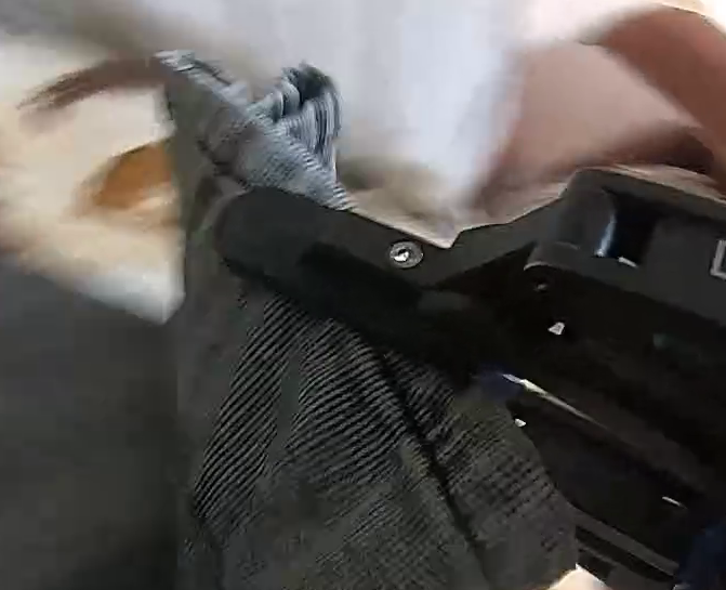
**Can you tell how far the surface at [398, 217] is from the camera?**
Somewhere near 512 mm.

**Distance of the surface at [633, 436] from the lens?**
93 mm, roughly.

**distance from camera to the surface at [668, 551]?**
Estimated at 90 mm.

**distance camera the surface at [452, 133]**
The camera is 539 mm from the surface at [452, 133].

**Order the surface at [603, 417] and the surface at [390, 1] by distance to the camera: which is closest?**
The surface at [603, 417] is nearer.

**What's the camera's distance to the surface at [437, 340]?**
It's roughly 100 mm from the lens.

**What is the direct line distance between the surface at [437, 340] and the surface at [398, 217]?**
Roughly 417 mm.

